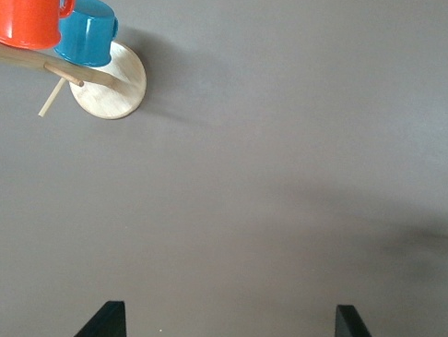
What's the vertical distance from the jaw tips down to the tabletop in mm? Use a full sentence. The fingertips are 491 mm off the tabletop.
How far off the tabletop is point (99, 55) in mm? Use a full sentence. Relative to the tabletop, the height of point (99, 55) is 128 mm.
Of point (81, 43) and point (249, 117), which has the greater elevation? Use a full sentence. The one that's higher is point (81, 43).
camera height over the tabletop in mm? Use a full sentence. The camera is 641 mm above the tabletop.
